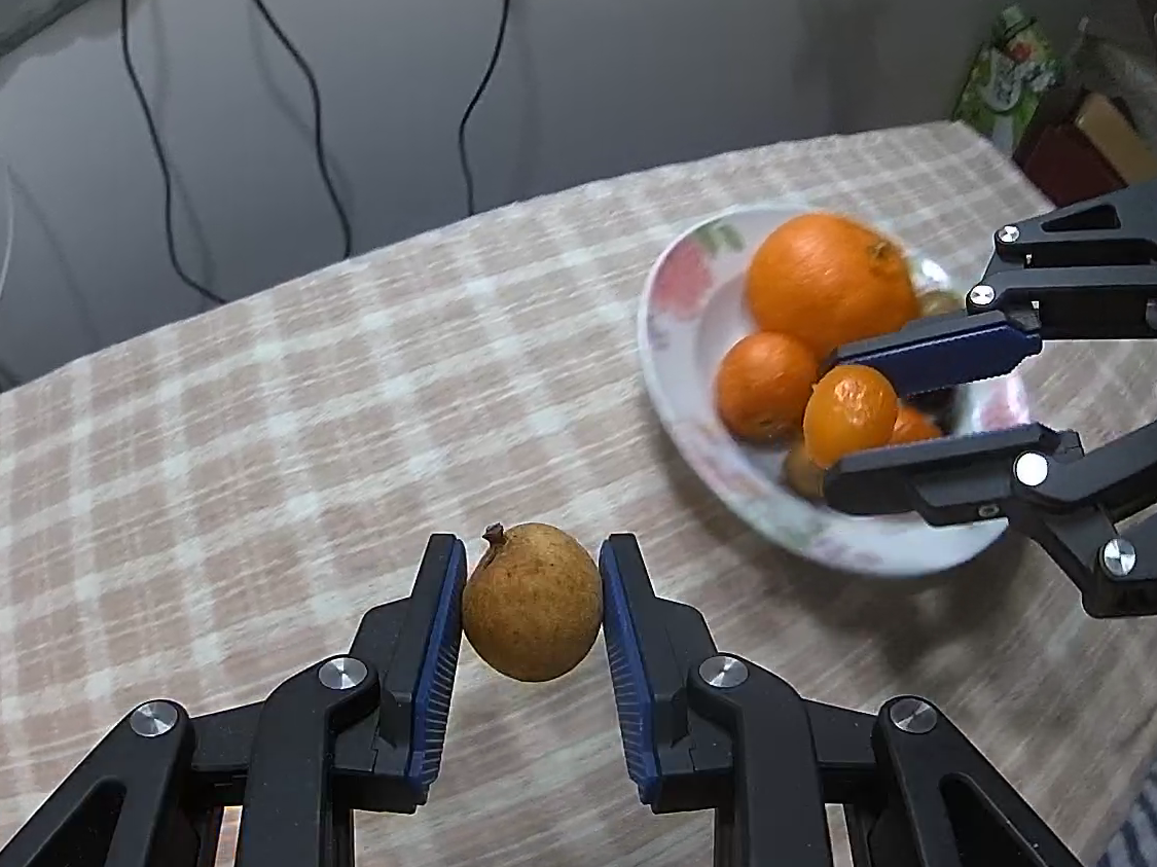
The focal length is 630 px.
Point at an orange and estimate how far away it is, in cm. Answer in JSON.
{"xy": [764, 377], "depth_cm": 20.7}
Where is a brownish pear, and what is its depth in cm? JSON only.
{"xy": [536, 586], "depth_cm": 10.6}
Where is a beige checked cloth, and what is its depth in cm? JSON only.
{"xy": [182, 516], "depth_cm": 21.0}
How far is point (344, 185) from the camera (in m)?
0.455
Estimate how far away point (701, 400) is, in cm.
22.4
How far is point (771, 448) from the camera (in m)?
0.223
